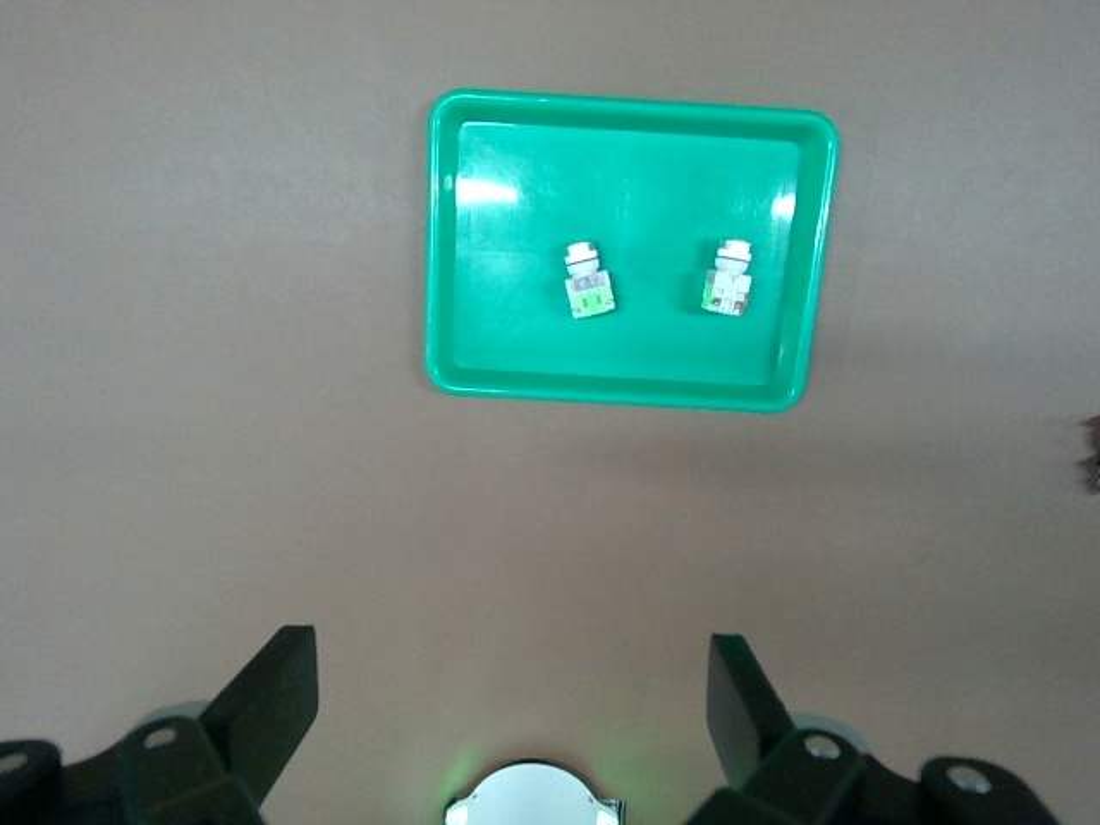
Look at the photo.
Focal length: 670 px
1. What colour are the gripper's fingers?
Black
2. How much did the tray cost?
The photo doesn't show what the tray cost, so I can't tell.
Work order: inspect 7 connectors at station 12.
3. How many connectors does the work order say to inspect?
The work order says to inspect 7 connectors.
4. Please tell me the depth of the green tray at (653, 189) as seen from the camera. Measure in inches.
About 22.6 inches.
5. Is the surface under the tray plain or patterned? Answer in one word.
Plain
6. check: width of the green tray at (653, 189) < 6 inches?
No.
